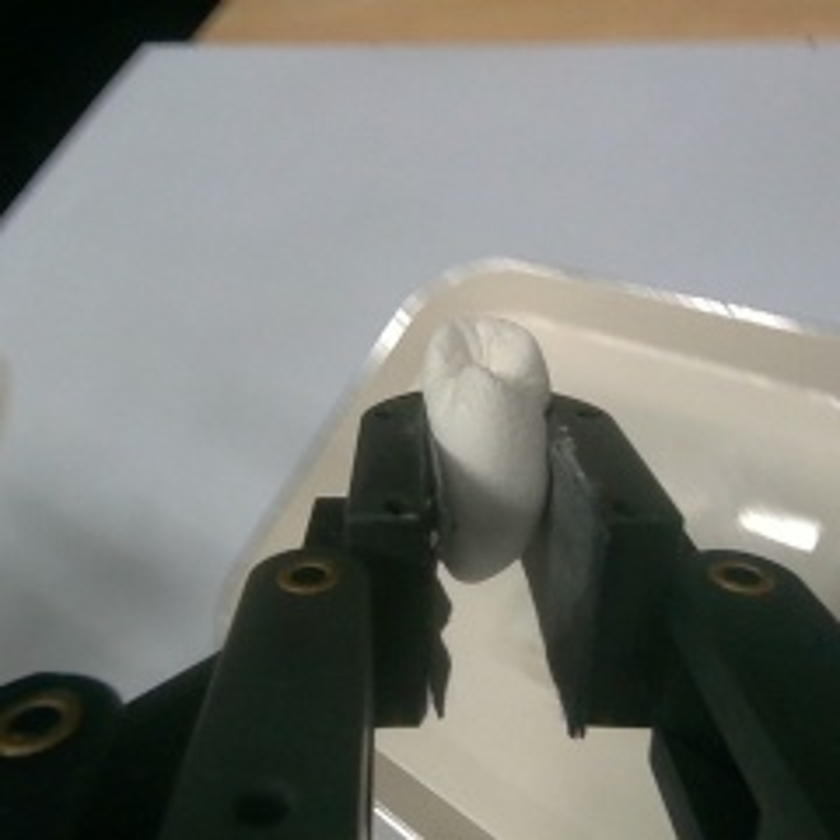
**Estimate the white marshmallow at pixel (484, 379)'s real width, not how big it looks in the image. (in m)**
Approx. 0.013 m

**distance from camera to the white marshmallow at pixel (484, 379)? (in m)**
Approx. 0.096 m

